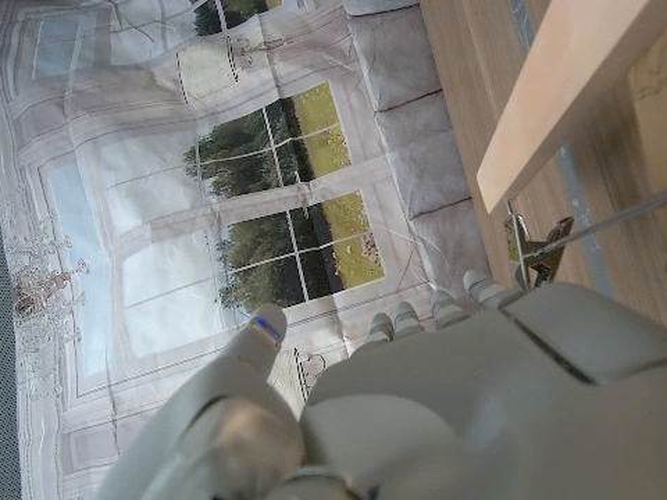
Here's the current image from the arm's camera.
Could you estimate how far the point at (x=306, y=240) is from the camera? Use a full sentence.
The distance between the lens and the point at (x=306, y=240) is 51.2 centimeters.
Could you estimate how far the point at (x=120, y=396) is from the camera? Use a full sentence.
The distance between the lens and the point at (x=120, y=396) is 52.8 centimeters.
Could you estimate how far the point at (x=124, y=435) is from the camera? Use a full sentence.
The distance between the lens and the point at (x=124, y=435) is 51.5 centimeters.
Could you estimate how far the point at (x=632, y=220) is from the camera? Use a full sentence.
The distance between the lens and the point at (x=632, y=220) is 16.7 centimeters.
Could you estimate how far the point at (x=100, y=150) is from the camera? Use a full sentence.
The distance between the lens and the point at (x=100, y=150) is 59.7 centimeters.
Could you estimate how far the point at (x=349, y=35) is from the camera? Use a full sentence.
The distance between the lens and the point at (x=349, y=35) is 57.9 centimeters.
